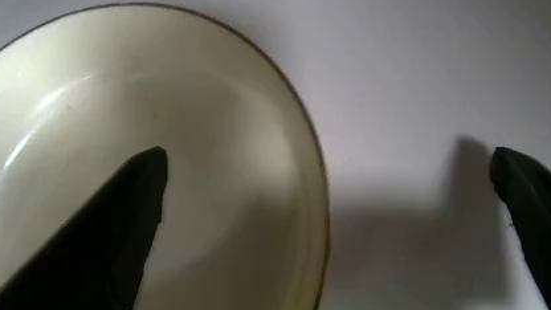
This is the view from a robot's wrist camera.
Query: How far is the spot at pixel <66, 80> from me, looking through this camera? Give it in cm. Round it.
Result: Roughly 19 centimeters
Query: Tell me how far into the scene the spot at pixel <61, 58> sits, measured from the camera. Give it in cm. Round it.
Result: Roughly 19 centimeters
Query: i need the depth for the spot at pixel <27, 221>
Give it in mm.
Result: Roughly 185 millimeters
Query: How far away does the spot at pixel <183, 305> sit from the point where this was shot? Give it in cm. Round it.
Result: Roughly 16 centimeters
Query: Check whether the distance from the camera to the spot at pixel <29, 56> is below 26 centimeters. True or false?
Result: True
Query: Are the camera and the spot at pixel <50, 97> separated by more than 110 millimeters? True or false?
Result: True
